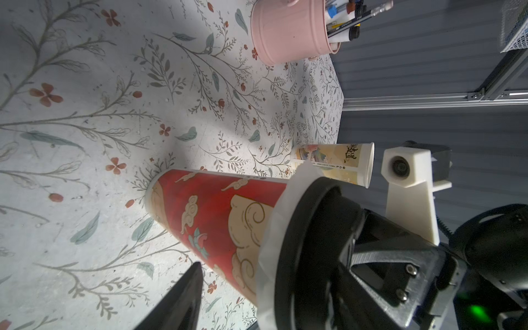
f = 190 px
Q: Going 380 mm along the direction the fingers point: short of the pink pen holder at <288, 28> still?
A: nope
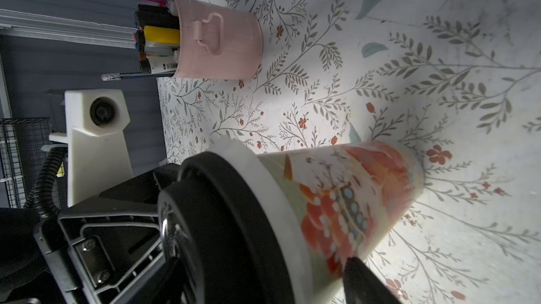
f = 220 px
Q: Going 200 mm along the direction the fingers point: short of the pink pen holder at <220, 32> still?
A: yep
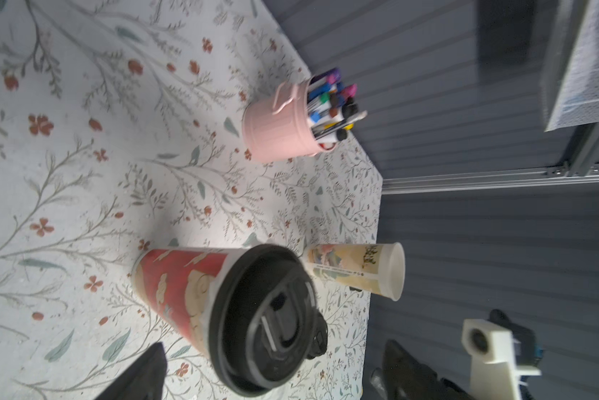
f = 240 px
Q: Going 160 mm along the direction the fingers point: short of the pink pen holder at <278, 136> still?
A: yep
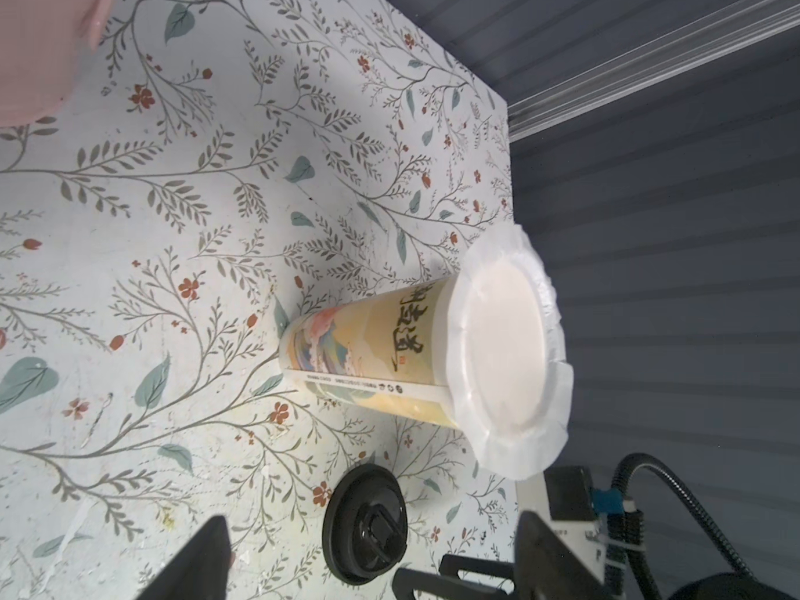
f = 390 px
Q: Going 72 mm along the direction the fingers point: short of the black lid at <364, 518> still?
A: yep
